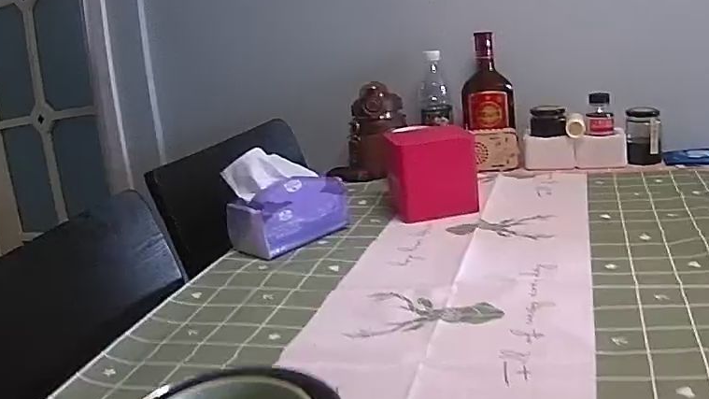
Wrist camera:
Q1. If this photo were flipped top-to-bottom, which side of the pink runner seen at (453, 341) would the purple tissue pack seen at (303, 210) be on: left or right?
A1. left

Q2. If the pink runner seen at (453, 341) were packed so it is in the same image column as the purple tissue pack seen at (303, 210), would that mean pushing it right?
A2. no

